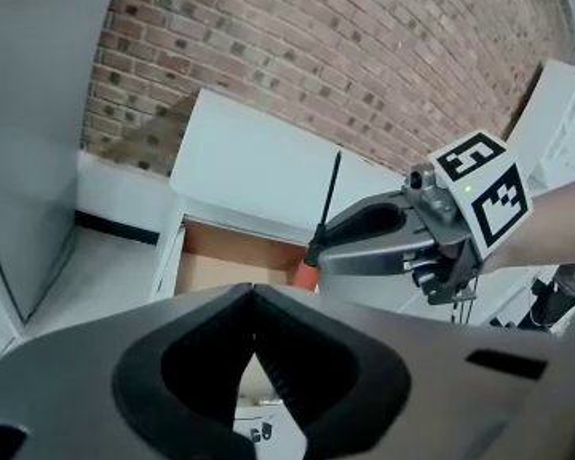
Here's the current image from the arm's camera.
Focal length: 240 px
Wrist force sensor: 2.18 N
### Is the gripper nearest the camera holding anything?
No, the jaws nearest the camera don't appear to be holding anything.

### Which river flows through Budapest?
The Danube

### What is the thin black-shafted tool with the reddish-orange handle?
Screwdriver

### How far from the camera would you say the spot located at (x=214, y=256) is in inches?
21.0

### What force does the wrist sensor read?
The wrist force sensor reads 2.18 N.

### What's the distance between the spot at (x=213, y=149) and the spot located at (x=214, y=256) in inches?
9.7

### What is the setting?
Indoors, by a brick wall

